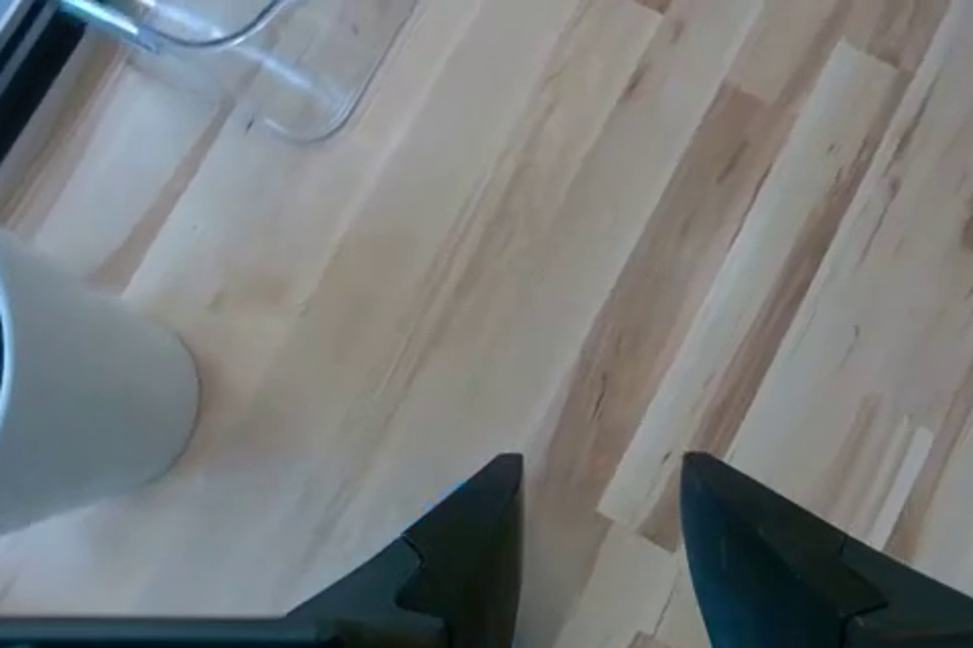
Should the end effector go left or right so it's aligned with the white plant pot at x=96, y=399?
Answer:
Left.
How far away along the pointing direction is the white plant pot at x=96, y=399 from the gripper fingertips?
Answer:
Around 12.5 cm.
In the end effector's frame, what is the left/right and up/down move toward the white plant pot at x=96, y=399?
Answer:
Left by 17.8 cm; down by 3.6 cm.
